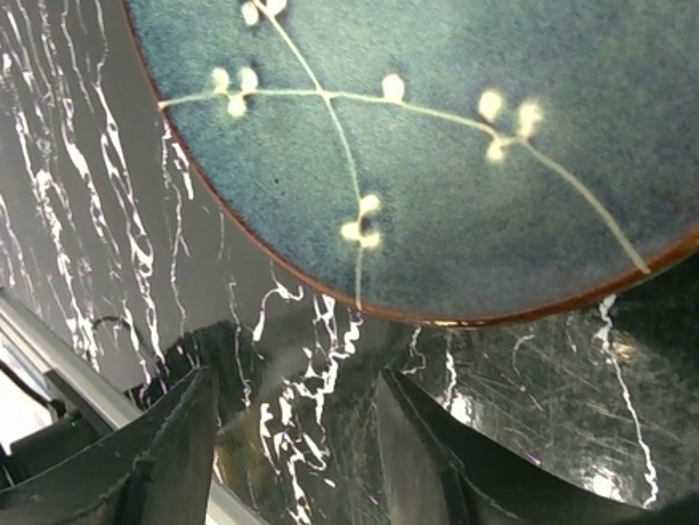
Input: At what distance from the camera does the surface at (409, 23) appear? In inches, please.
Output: 6 inches
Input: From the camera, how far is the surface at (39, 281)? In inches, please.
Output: 20 inches
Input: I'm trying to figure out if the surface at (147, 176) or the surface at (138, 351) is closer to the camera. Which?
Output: the surface at (147, 176)
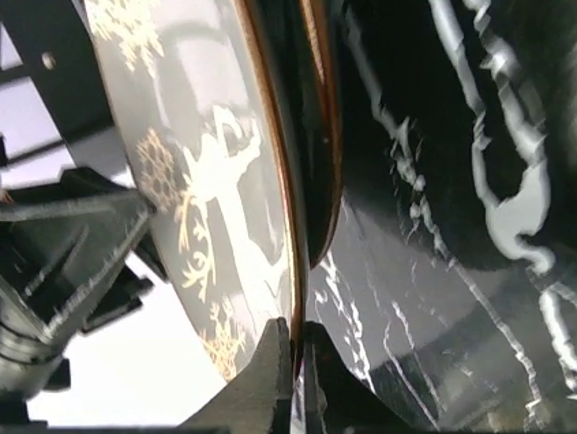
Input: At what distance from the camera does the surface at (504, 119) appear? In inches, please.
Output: 4 inches
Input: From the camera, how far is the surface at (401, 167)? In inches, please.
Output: 6 inches
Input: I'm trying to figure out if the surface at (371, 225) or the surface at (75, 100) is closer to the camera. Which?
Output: the surface at (371, 225)
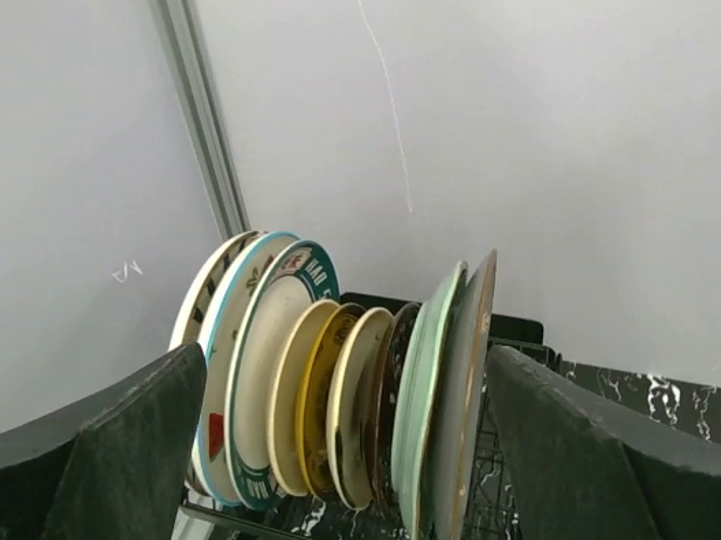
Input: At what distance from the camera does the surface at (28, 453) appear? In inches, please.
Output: 3 inches
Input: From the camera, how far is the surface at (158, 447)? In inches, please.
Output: 4 inches
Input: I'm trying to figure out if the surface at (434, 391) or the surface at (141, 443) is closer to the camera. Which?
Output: the surface at (141, 443)
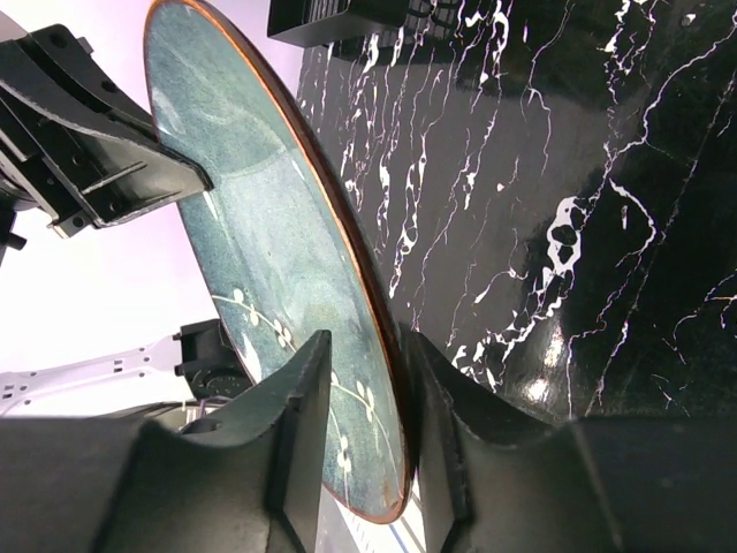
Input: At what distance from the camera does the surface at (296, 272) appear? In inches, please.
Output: 7 inches
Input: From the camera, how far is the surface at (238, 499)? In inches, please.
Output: 2 inches
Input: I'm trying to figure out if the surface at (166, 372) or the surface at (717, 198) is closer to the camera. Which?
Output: the surface at (717, 198)
